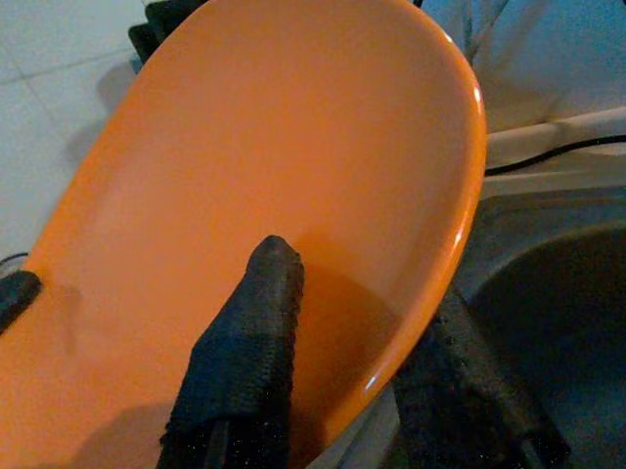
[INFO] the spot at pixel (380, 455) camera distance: 7.4 in
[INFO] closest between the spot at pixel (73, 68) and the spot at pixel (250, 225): the spot at pixel (250, 225)
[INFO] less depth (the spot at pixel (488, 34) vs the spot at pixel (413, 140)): the spot at pixel (413, 140)
